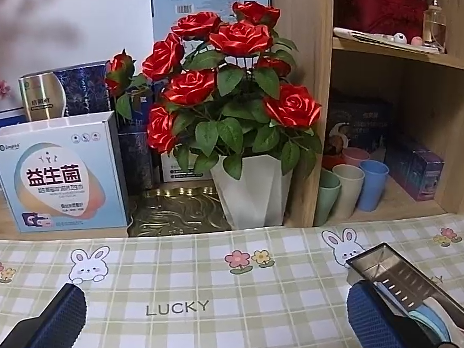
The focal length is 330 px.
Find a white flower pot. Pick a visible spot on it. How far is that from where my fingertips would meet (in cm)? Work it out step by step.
Where the fingertips would meet: at (213, 276), depth ≈ 13.1 cm
White flower pot: at (253, 200), depth ≈ 58.5 cm
Forward = object depth − fingertip depth = 58.5 − 13.1 = 45.4 cm
Right of the fingertips ≈ 7.1 cm
Down from the fingertips ≈ -1.8 cm
Distance = √(forward² + right² + down²) = √(45.4² + 7.1² + (-1.8)²) = 46.0 cm
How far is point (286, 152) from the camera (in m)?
0.467
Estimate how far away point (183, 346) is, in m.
0.398
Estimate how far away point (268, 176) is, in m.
0.548
